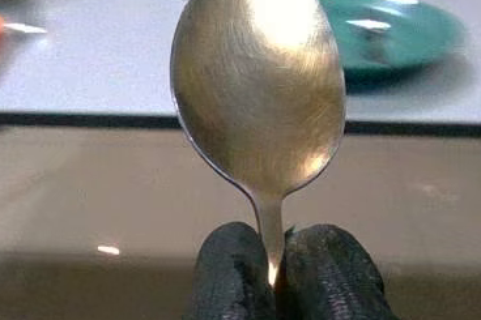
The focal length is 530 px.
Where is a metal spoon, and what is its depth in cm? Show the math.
Pixel: (259, 75)
Opposite edges: (195, 145), (337, 50)
Size in pixels = √((337 − 195)² + (145 − 50)²) = 171 px
True size ≈ 3.7 cm
Depth = focal length × true size / size in pixels = 530 × 3.7 / 171 = 11.5 cm
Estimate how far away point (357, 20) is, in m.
0.508
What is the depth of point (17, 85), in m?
0.435
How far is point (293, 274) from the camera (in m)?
0.084
